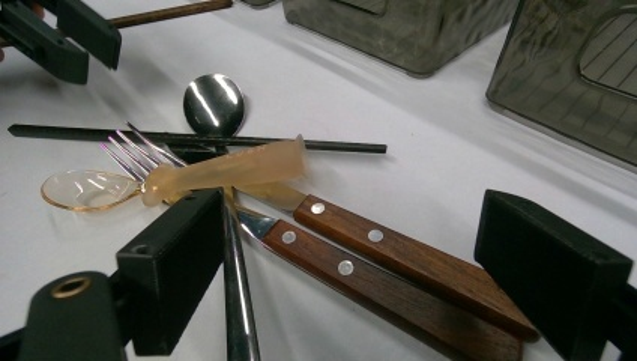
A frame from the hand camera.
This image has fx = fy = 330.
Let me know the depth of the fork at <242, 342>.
113 millimetres
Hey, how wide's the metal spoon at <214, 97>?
36 millimetres
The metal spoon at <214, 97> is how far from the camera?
199 millimetres
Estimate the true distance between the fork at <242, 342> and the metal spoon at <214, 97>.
142 millimetres
